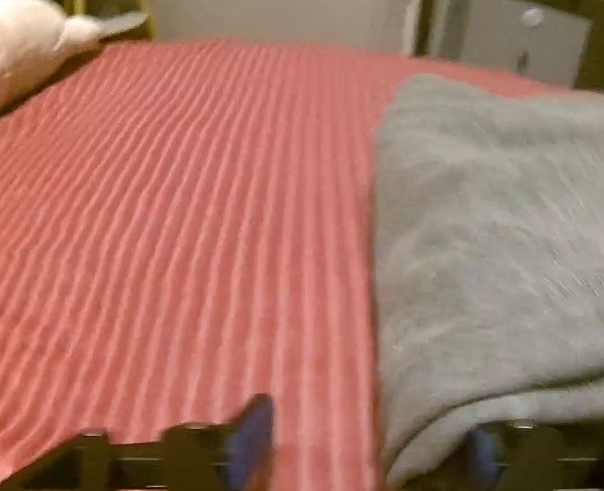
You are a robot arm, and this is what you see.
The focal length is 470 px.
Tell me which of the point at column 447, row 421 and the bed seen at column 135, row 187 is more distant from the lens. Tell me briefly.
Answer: It's the bed seen at column 135, row 187.
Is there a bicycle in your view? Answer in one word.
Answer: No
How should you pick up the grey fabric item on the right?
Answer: Pinch a folded edge firmly through all its layers and lift slowly so it stays folded.
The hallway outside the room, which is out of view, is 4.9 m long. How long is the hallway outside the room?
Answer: 4.9 m
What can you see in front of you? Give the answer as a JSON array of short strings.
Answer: ["red ribbed bed cover", "grey folded cloth", "pale plush-looking object", "grey furniture with a round knob", "gripper fingers"]
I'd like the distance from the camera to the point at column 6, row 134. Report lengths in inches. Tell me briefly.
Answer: It's roughly 15.4 inches from the lens.
